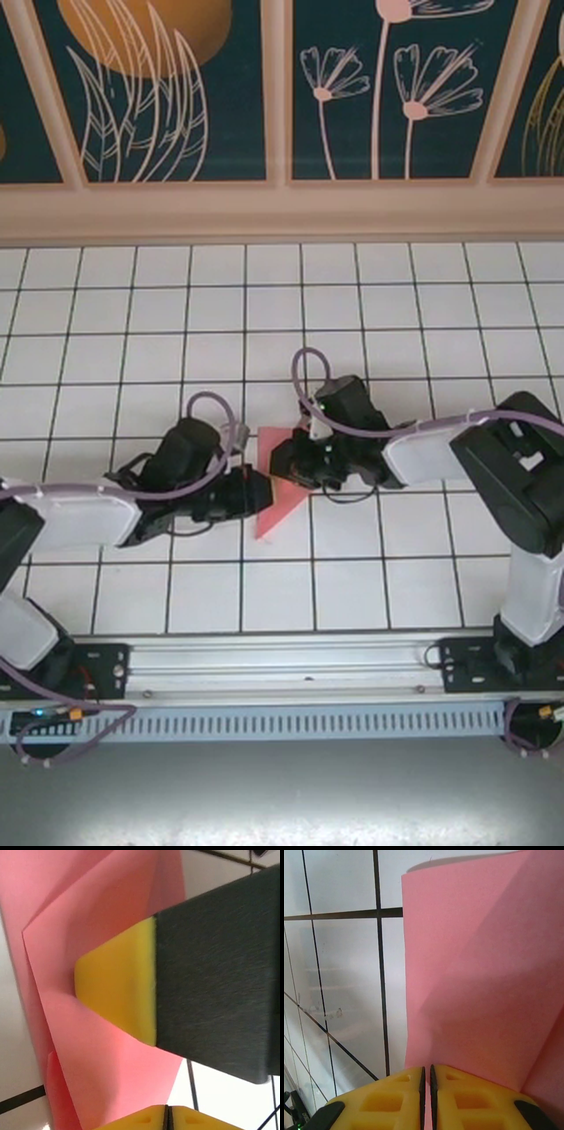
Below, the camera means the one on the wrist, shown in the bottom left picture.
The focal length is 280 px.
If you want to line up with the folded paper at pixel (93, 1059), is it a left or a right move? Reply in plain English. Relative to the end effector, the folded paper at pixel (93, 1059) falls on the left.
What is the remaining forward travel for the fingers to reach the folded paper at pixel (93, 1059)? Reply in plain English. The forward offset of the folded paper at pixel (93, 1059) from the gripper's fingertips along the tool axis is 0.024 m.
